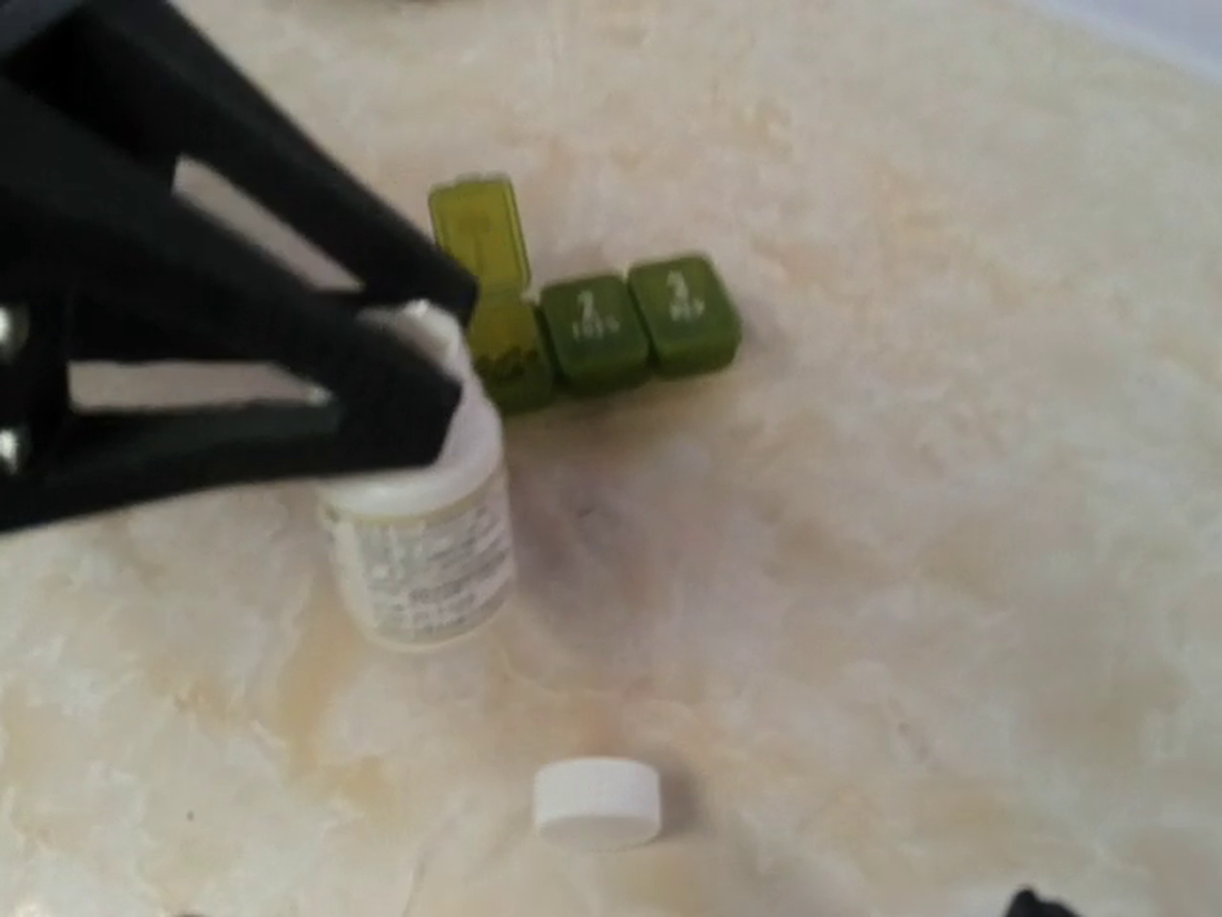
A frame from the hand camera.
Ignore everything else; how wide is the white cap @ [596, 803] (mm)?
29 mm

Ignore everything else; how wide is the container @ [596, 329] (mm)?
28 mm

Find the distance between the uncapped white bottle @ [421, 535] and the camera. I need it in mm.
159 mm

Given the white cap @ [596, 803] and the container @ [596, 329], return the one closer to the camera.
The white cap

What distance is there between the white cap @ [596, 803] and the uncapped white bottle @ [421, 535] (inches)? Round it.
3 in

